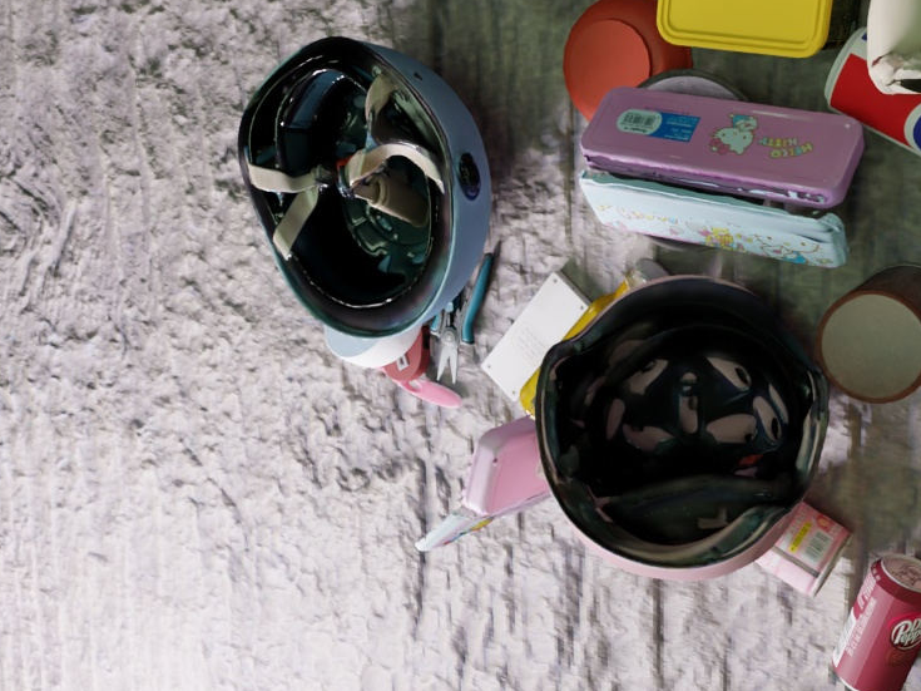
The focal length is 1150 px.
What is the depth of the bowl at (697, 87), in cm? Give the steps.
Edge pixels: (708, 72), (656, 244)
Actual size ≈ 14.8 cm
Apparent size = √((708 − 656)² + (244 − 72)²) = 180 px
Distance from the camera = focal length × actual size ÷ apparent size = 1150 × 14.8 ÷ 180 = 94.6 cm
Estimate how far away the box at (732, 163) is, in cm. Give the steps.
Edge pixels: (580, 139), (851, 182)
Actual size ≈ 21.1 cm
Apparent size = √((851 − 580)² + (182 − 139)²) = 274 px
Distance from the camera = focal length × actual size ÷ apparent size = 1150 × 21.1 ÷ 274 = 88.6 cm
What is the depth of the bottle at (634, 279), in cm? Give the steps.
Edge pixels: (655, 262), (519, 404)
Actual size ≈ 17.9 cm
Apparent size = √((655 − 519)² + (404 − 262)²) = 197 px
Distance from the camera = focal length × actual size ÷ apparent size = 1150 × 17.9 ÷ 197 = 104.5 cm
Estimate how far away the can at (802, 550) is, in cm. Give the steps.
Edge pixels: (826, 515), (783, 582)
Actual size ≈ 6.8 cm
Apparent size = √((826 − 783)² + (582 − 515)²) = 80 px
Distance from the camera = focal length × actual size ÷ apparent size = 1150 × 6.8 ÷ 80 = 97.8 cm
